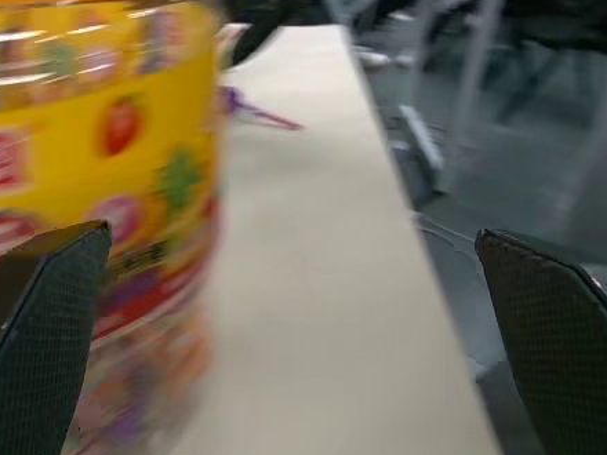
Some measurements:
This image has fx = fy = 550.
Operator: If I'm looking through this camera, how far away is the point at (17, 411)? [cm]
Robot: 6
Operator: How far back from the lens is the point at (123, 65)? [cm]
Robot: 11
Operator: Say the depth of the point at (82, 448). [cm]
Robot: 19
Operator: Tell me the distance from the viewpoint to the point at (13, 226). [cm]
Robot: 11
